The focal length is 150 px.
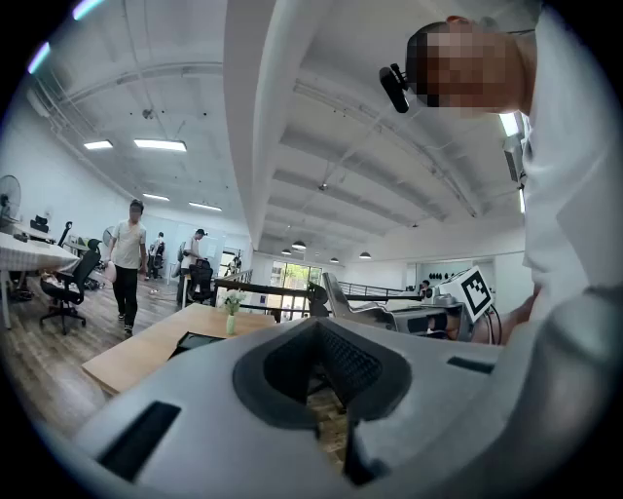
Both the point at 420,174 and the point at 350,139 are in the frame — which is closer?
the point at 350,139

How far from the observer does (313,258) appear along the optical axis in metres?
6.387

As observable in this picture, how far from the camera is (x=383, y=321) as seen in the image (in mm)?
176

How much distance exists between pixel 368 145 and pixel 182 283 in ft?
15.906

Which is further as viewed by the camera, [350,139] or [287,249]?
[287,249]

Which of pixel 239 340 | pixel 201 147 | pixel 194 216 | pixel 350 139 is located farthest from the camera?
pixel 194 216

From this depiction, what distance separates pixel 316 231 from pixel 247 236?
2.908 m

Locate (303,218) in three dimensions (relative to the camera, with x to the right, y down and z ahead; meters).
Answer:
(-0.421, -1.189, 6.115)

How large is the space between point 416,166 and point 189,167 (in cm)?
612.1

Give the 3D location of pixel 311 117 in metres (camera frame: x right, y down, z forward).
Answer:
(-0.021, -2.205, 2.021)

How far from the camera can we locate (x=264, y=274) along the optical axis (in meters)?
5.604

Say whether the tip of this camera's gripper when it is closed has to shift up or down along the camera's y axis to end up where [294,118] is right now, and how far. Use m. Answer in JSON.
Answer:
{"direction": "up", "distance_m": 2.293}

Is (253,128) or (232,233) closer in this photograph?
(253,128)

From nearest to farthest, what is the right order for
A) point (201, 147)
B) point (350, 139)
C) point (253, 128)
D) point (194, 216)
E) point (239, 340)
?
point (239, 340) < point (253, 128) < point (350, 139) < point (201, 147) < point (194, 216)

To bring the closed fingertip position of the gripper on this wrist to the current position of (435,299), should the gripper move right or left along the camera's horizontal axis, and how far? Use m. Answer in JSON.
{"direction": "right", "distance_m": 0.188}

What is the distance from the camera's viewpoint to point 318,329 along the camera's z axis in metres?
0.102

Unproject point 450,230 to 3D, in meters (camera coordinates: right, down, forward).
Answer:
(4.975, -0.596, 4.176)

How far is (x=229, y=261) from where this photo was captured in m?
5.417

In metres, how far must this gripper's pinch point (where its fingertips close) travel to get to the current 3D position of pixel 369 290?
6.638

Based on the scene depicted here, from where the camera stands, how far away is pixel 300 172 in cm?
373.2

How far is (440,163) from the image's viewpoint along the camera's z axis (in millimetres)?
2041

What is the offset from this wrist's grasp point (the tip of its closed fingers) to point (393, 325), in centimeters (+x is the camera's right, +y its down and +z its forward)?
(9.8, 5.0, 5.7)

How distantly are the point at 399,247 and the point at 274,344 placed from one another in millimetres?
6740

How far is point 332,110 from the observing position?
183.7 cm

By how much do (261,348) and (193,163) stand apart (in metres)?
5.284

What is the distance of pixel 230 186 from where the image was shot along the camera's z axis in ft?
14.816

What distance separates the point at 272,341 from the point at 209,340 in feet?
2.592
